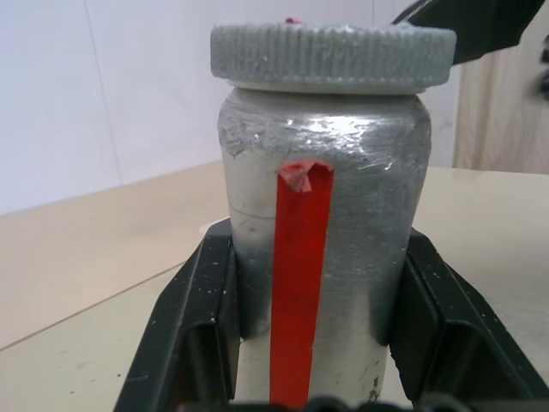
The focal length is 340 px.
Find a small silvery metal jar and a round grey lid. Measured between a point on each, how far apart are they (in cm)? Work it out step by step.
Small silvery metal jar: at (324, 93), depth ≈ 5.8 cm
Round grey lid: at (290, 57), depth ≈ 5.5 cm
Offset across the image ≈ 0.8 cm
Depth offset = 5.8 − 5.5 = 0.3 cm
Straight-line distance = √(offset across the image² + depth offset²) = √(0.8² + 0.3²) = 0.9 cm
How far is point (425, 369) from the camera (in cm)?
6.5
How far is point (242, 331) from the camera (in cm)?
8.0
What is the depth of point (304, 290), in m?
0.06
